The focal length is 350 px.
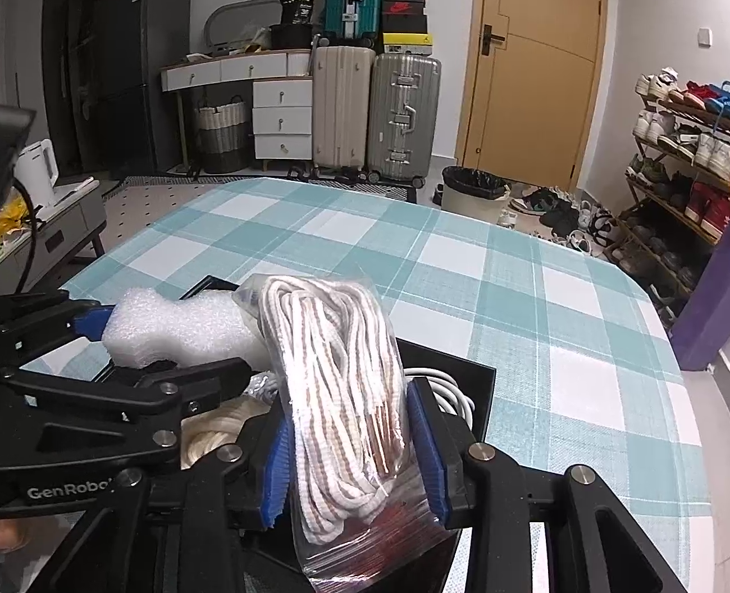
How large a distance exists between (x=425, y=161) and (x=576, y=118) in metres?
1.226

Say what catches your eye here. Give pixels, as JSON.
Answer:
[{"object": "bagged striped cord", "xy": [340, 393]}]

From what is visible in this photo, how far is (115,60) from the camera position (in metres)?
1.381

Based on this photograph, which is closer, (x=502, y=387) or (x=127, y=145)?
(x=502, y=387)

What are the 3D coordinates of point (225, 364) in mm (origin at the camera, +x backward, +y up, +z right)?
(-132, -28, -57)

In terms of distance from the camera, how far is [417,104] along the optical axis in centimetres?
153.8

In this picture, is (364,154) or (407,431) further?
(364,154)

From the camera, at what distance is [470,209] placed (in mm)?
1109

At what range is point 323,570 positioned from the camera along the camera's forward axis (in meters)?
0.090

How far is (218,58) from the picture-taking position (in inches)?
57.71

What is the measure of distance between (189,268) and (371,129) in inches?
63.56

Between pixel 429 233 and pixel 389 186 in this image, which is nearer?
pixel 429 233

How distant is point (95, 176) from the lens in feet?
6.238

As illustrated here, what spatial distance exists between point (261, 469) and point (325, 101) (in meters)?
1.871

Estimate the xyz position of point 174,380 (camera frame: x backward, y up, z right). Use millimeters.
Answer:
(-111, -31, -70)

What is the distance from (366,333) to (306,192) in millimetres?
428

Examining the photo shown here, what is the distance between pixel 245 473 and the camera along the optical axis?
0.069 metres

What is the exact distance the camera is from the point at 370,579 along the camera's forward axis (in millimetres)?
88
